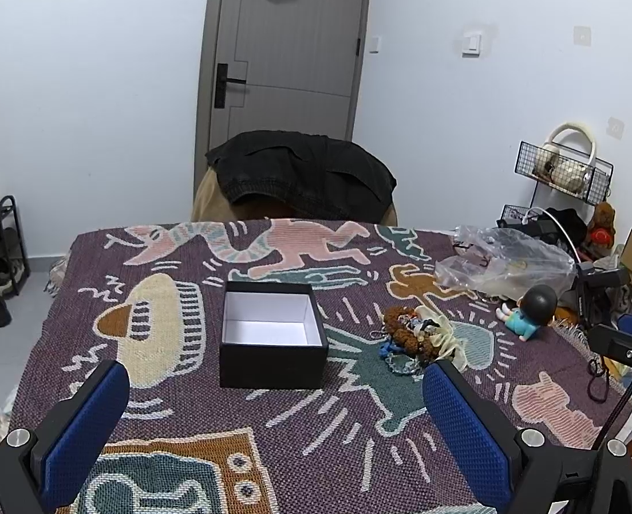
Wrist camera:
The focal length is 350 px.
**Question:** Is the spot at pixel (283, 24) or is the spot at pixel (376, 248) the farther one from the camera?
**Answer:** the spot at pixel (283, 24)

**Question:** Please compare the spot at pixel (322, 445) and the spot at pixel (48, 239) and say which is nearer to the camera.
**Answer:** the spot at pixel (322, 445)

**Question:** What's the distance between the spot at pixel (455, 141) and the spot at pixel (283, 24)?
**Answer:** 1.05 meters

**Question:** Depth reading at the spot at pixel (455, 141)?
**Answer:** 1.26 meters

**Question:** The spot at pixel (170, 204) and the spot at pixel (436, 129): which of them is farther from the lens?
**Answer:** the spot at pixel (170, 204)

